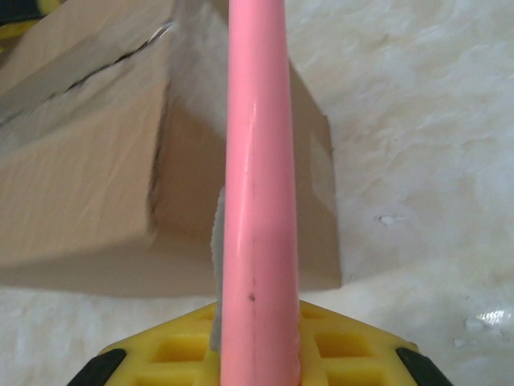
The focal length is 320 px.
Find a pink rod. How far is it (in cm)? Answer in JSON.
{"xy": [259, 337], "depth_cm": 5.0}
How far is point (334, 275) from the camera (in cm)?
19.8
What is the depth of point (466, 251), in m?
0.179
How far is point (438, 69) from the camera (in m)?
0.226
